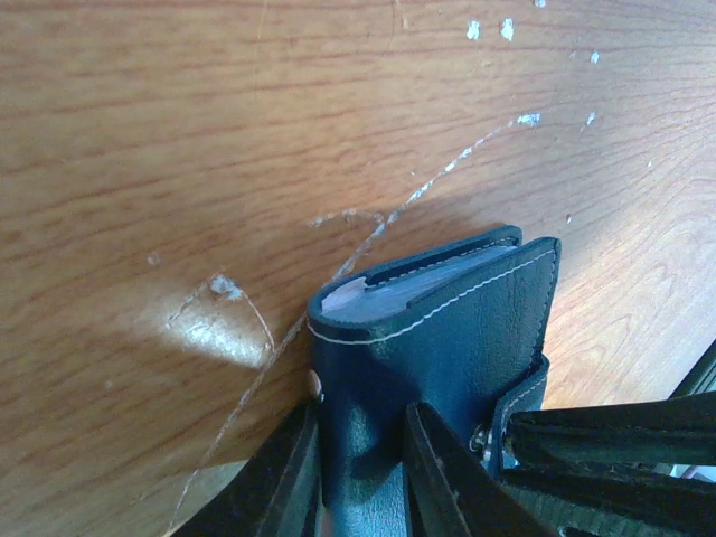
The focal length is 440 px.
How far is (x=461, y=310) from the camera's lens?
8.9 cm

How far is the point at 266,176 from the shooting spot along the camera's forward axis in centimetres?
7.3

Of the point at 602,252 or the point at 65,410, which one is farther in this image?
the point at 602,252

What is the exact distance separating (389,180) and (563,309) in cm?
11.0

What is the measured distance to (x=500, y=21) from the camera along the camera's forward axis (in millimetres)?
97

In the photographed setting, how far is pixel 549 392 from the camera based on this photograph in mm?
184

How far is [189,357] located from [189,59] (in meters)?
0.046

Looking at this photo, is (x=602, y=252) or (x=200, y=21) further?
(x=602, y=252)

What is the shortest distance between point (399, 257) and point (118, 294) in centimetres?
5.8

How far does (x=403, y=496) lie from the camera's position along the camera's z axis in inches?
3.67

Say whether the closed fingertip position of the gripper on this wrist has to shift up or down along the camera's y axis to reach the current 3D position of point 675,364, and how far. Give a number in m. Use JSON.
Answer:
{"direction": "down", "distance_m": 0.039}

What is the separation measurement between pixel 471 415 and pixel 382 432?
34 mm

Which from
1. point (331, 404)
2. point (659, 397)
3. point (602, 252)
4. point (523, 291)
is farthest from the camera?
point (659, 397)

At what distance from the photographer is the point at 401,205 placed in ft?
0.310

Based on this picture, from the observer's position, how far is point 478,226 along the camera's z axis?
0.115m

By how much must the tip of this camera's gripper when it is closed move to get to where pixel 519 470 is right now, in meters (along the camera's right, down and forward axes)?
(0.036, 0.011, 0.004)

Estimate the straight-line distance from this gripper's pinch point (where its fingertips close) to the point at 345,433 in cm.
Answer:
1.6

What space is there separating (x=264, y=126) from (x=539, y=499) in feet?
0.310

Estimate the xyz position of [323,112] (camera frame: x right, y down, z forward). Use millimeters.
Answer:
(-5, -27, 76)

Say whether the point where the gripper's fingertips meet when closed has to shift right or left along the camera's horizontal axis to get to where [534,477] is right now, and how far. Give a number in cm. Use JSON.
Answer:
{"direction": "right", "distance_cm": 3.8}

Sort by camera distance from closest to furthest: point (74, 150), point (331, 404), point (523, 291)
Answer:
point (74, 150) → point (331, 404) → point (523, 291)

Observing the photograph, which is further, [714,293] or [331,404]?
[714,293]

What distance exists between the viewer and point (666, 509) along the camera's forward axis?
0.260 feet

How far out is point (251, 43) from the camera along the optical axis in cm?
6.5

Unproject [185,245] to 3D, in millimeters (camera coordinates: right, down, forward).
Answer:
(-26, -4, 68)

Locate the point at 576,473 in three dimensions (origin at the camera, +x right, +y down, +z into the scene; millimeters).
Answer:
(47, 43, 91)

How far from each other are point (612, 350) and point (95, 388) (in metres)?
0.234
